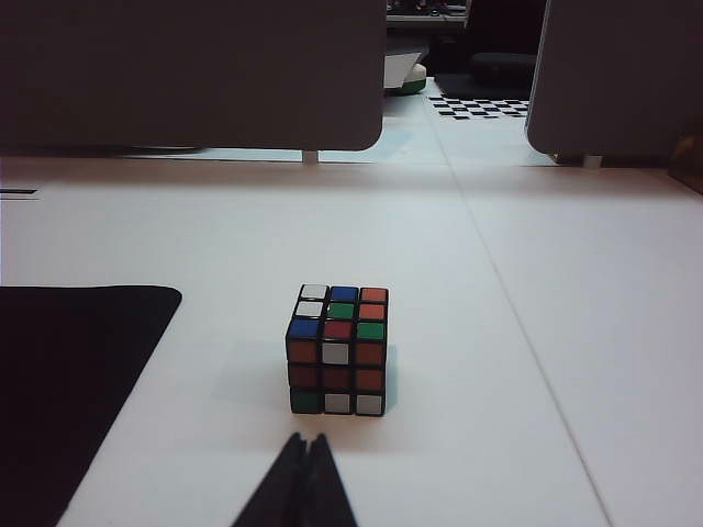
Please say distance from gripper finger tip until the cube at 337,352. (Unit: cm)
19 centimetres
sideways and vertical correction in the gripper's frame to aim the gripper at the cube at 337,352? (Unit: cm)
1 centimetre to the left; 11 centimetres down
